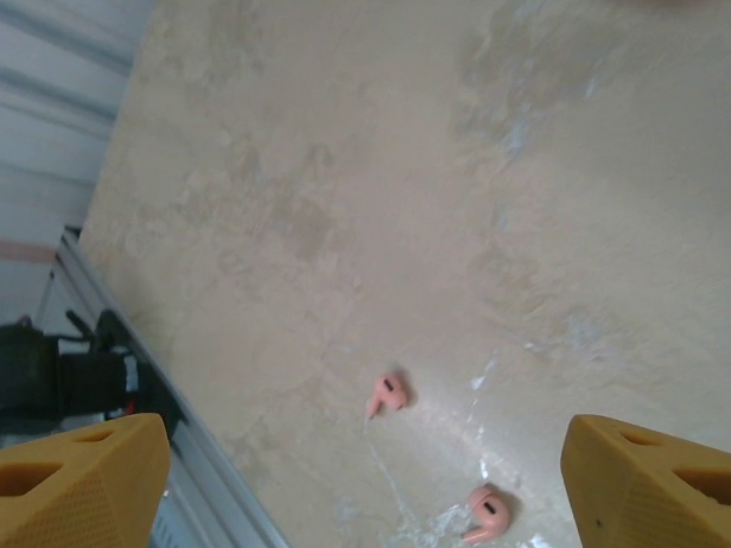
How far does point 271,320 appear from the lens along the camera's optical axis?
14.34 inches

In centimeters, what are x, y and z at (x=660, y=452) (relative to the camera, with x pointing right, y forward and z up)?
(4.7, 7.5, -2.9)

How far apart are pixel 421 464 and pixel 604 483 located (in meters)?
0.202

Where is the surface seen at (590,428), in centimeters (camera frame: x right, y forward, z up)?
(4.1, 8.5, -2.8)

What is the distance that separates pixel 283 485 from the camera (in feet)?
1.109

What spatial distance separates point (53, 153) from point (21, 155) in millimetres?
37

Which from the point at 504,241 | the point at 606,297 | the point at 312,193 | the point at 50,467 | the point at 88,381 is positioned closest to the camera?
the point at 50,467

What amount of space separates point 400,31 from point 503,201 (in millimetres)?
146

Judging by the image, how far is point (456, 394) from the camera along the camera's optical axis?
260 millimetres

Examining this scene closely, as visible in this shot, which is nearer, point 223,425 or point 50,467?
point 50,467

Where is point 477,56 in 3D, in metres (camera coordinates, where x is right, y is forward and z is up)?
(0.066, 0.273, 0.128)

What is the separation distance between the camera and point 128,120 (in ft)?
1.895

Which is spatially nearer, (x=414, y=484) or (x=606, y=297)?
(x=606, y=297)

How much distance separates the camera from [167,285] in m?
0.470

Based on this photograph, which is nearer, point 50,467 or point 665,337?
point 50,467

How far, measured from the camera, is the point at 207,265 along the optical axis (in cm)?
43.0

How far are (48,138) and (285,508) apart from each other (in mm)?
583

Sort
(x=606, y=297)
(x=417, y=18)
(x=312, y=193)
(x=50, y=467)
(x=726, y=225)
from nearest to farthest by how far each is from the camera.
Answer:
(x=50, y=467) → (x=726, y=225) → (x=606, y=297) → (x=417, y=18) → (x=312, y=193)

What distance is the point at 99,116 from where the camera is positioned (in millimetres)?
645

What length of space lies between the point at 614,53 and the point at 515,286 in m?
0.123

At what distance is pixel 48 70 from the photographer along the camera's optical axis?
585mm

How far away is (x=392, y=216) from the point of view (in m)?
0.300

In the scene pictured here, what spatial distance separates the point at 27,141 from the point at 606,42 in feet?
2.232
